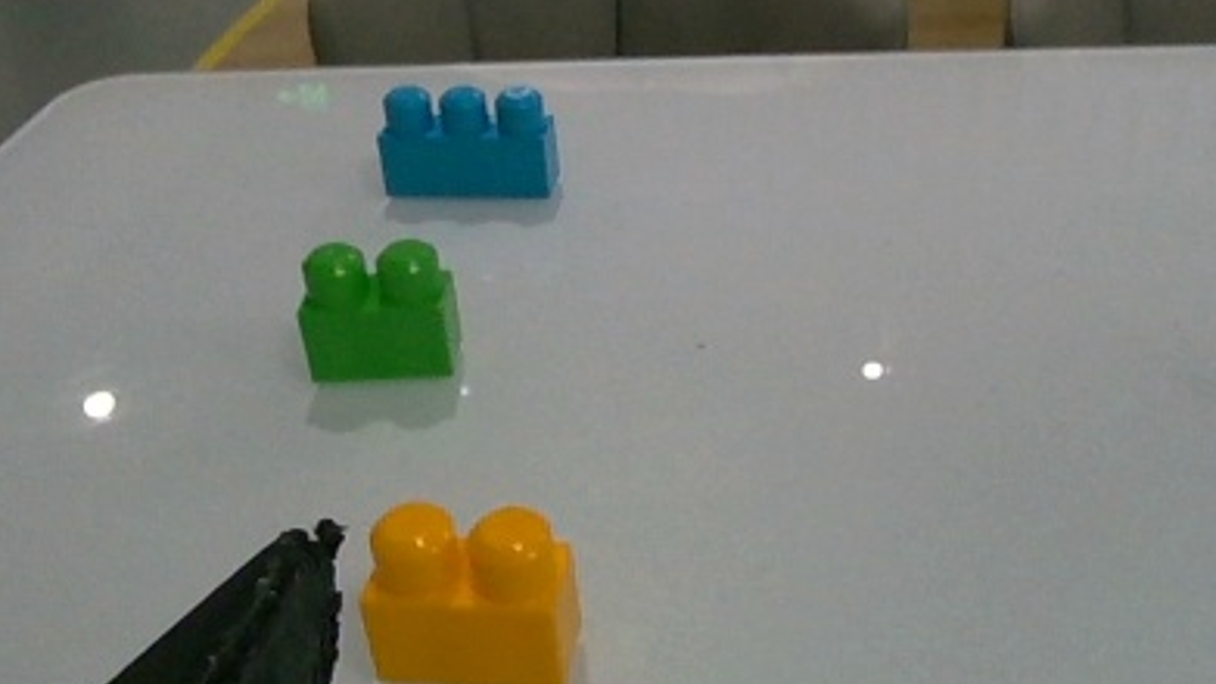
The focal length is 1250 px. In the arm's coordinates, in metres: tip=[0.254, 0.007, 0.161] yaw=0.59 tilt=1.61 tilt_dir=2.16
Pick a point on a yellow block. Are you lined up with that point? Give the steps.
Yellow block: pixel (468, 601)
Spot straight below the gripper: below the picture
Error right in the picture ~ -0.075 m
Error up in the picture ~ 0.211 m
Picture right, in the arm's axes = (cos(yaw), sin(yaw)) = (cos(0.59), sin(0.59)) = (0.831, 0.556)
Picture up, in the arm's axes = (-sin(yaw), cos(yaw)) = (-0.556, 0.831)
Move = error right * picture right + error up * picture up = -0.075 * (0.831, 0.556) + 0.211 * (-0.556, 0.831) = (-0.180, 0.134) m
Goal = tip + move = (0.254, 0.007) + (-0.180, 0.134) = (0.074, 0.141) m
Length of the move = sqrt((-0.180)**2 + 0.134**2) = 0.224 m
Lined up (within 0.02 m)? 0.224 >= 0.02, so no
